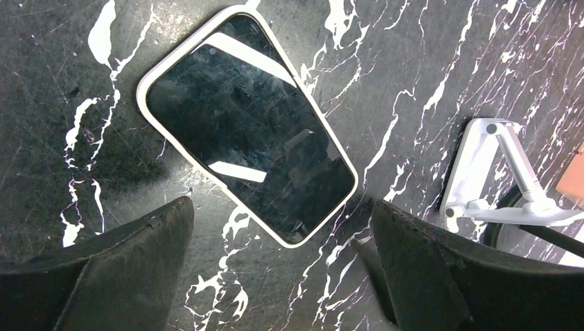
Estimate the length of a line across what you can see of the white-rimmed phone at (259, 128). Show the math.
Real span ≈ 7.8 cm
Edges: (206, 175), (304, 89)
Span in pixels = √((304 - 206)² + (175 - 89)²) = 130 px
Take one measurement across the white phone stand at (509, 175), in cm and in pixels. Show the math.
Real span ≈ 9.8 cm
Edges: (506, 120), (512, 223)
Span in pixels = √((512 - 506)² + (223 - 120)²) = 103 px
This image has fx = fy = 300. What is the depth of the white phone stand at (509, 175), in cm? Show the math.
Distance from the camera = focal length × real span / span in pixels = 300 × 9.8 / 103 = 28.5 cm
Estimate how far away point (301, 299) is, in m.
0.263
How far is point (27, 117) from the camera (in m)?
0.126
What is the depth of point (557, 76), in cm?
35.0
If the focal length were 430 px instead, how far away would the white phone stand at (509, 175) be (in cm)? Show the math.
Distance from the camera = focal length × real span / span in pixels = 430 × 9.8 / 103 = 40.9 cm
